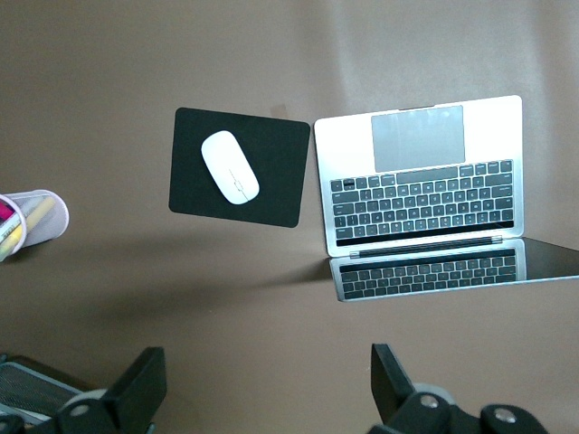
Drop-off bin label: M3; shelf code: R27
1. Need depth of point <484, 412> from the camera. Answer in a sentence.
Relative to the camera, point <484, 412> sits at a depth of 9.7 cm.
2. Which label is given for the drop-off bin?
The drop-off bin's label is M3.
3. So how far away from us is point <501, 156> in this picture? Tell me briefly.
The picture puts point <501, 156> at a depth of 51.8 cm.
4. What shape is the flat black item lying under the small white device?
Rectangle with rounded corners
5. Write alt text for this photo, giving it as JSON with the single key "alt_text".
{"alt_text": "An open silver laptop, a white mouse on a black pad and a cup of pens on a brownish surface, with gripper jaws at the bottom edge."}
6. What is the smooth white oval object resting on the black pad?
It is a computer mouse.
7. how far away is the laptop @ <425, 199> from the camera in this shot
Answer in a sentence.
In camera coordinates, the laptop @ <425, 199> has a depth of 53.1 cm.
